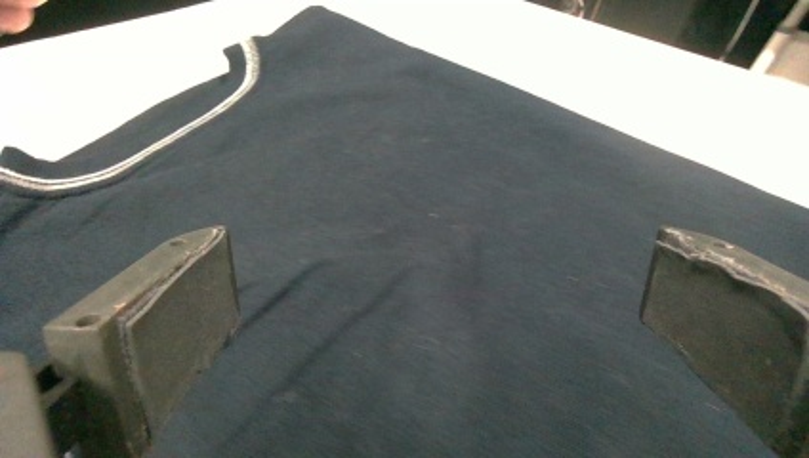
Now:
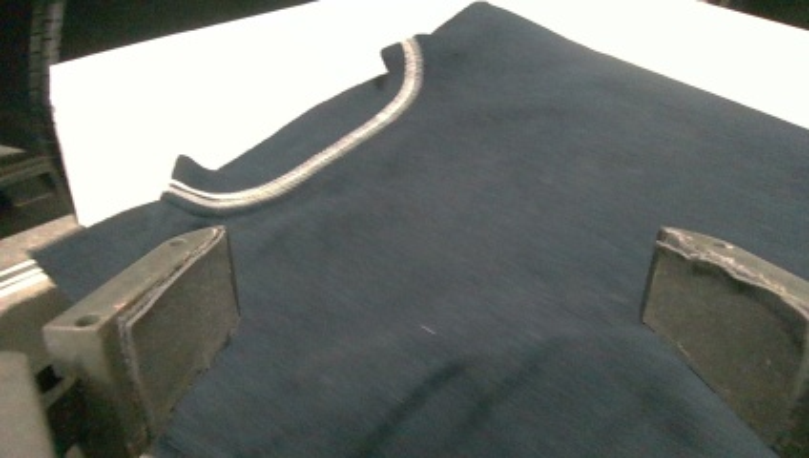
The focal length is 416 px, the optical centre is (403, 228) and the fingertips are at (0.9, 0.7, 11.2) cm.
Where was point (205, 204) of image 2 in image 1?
[37, 188]
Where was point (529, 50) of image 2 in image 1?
[353, 47]
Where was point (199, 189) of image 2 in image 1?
[31, 176]
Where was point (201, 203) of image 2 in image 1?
[33, 187]
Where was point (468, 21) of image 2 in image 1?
[303, 24]
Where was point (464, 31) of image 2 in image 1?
[298, 32]
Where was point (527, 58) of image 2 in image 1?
[351, 53]
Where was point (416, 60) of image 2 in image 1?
[254, 58]
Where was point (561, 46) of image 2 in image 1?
[381, 43]
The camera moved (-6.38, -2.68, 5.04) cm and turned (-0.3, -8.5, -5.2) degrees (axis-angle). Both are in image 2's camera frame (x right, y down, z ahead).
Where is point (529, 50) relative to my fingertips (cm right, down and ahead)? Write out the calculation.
Same point in image 1: (353, 47)
Lens distortion: small
With the camera's turn undone = (353, 47) rotated by (0.3, 8.5, 5.2) degrees = (431, 44)
Disparity in x = 431 - 529 = -98 px
Pixels from centre = 431 - 403 = 28 px
Depth = (focal length · move right - pixels from centre · move ahead) / disparity = (416 · (-6.38) - 28 · 5.04) / (-98) = (-2654.08 - 141.12) / (-98) = -2795.2 / (-98) = 28.5 cm
Right of the camera = (x - centre x) · depth / focal length = (529 - 403) · 28.5 / 416 = 8.6 cm
Down from the camera = (y - centre y) · depth / focal length = (50 - 228) · 28.5 / 416 = -12.2 cm
Offset = (right, down, depth) - fingertips = (8.6, -12.2, 28.5) - (0.9, 0.7, 11.2) = (7.7, -12.9, 17.3) cm
Would closing now pinch that exact spot? no
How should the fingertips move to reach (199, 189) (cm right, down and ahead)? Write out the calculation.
Same point in image 1: (31, 176)
Lens distortion: small
With the camera's turn undone = (31, 176) rotated by (0.3, 8.5, 5.2) degrees = (135, 152)
Disparity in x = 135 - 199 = -64 px
Pixels from centre = 135 - 403 = -268 px
Depth = (focal length · move right - pixels from centre · move ahead) / disparity = (416 · (-6.38) - (-268) · 5.04) / (-64) = (-2654.08 - (-1350.72)) / (-64) = -1303.36 / (-64) = 20.4 cm
Right of the camera = (x - centre x) · depth / focal length = (199 - 403) · 20.4 / 416 = -10.0 cm
Down from the camera = (y - centre y) · depth / focal length = (189 - 228) · 20.4 / 416 = -1.9 cm
Offset = (right, down, depth) - fingertips = (-10.0, -1.9, 20.4) - (0.9, 0.7, 11.2) = (-10.9, -2.6, 9.2) cm
Would closing now pinch that exact spot? no
